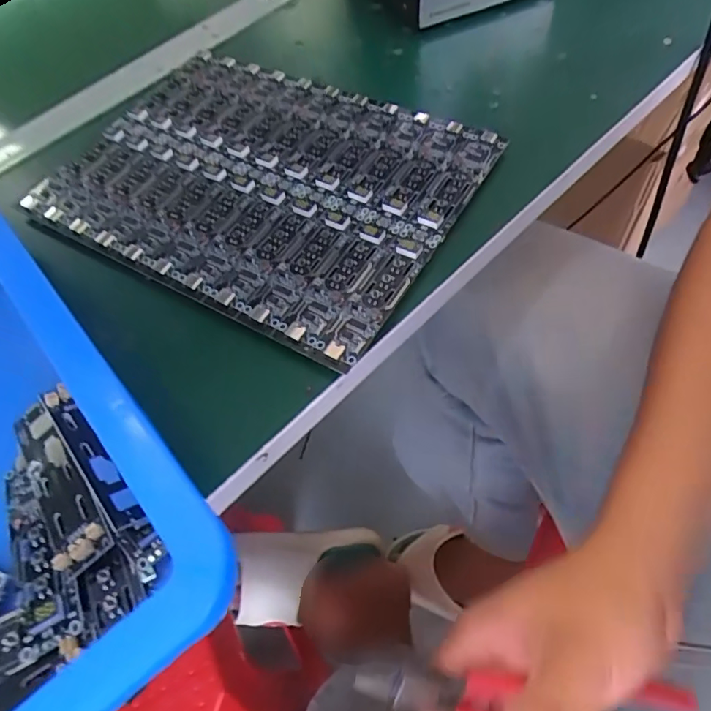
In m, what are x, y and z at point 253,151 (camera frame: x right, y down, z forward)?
(-0.067, -0.133, 0.350)

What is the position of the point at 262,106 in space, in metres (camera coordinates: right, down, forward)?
(-0.065, -0.174, 0.375)

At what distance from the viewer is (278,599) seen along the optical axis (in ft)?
2.252

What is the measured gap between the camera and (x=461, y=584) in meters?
0.695

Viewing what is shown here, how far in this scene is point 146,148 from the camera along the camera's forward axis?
1.196ft

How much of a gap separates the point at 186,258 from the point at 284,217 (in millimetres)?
61

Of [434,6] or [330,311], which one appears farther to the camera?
[434,6]

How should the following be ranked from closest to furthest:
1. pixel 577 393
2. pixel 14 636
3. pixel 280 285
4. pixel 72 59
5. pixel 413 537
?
pixel 14 636 → pixel 280 285 → pixel 577 393 → pixel 413 537 → pixel 72 59

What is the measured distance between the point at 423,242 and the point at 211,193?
0.454ft

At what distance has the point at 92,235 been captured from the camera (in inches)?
12.76

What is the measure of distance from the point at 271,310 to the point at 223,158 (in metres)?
0.134

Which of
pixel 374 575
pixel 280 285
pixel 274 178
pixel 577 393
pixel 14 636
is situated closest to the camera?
pixel 14 636

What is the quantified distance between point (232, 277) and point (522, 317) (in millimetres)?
201

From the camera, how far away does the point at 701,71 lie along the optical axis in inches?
15.40

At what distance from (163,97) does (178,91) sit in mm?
12

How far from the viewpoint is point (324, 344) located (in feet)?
0.878

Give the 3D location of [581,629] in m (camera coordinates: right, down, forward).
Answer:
(0.096, 0.117, 0.229)

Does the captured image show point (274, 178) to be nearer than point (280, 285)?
No

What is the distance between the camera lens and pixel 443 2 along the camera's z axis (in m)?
0.396

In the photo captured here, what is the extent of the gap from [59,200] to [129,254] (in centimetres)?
7.8

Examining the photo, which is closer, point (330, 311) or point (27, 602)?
point (27, 602)

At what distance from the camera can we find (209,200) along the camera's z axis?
0.330 m

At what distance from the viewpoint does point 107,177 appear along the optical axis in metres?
0.353
